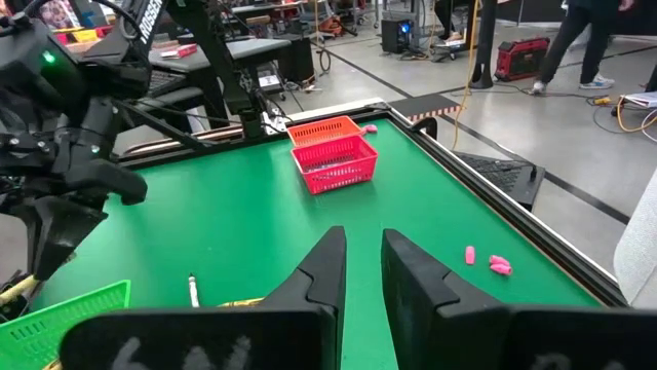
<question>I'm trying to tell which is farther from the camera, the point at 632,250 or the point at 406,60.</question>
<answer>point at 406,60</answer>
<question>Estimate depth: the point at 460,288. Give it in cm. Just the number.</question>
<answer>6.7</answer>
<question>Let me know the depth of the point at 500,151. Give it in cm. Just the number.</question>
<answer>228.2</answer>
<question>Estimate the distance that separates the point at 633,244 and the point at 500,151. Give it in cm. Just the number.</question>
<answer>216.5</answer>
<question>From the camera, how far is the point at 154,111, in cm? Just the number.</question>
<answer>97.7</answer>
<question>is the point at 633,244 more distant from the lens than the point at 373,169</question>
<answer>no</answer>
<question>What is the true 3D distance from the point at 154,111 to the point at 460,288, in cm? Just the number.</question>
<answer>109.1</answer>
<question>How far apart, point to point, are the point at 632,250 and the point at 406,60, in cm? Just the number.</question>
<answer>434.3</answer>
